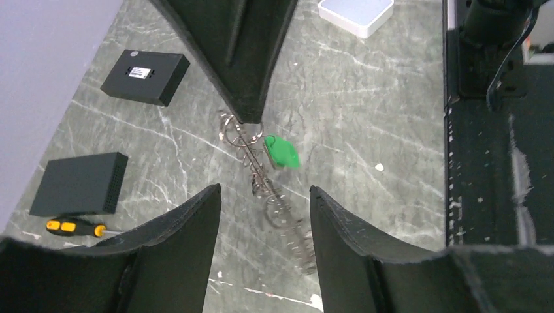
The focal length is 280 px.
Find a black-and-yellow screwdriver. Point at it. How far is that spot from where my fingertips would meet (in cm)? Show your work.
Where the fingertips would meet: at (264, 191), depth ~ 14.9 cm
Black-and-yellow screwdriver: at (62, 226), depth ~ 43.2 cm
Forward = object depth - fingertip depth = 43.2 - 14.9 = 28.3 cm
Right of the fingertips ~ -32.5 cm
Down from the fingertips ~ 8.9 cm
Straight-line distance = sqrt(forward**2 + right**2 + down**2) = sqrt(28.3**2 + (-32.5)**2 + 8.9**2) = 44.0 cm
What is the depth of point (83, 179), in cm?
46.3
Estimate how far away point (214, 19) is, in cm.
12.3
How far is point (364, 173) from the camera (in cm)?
35.6
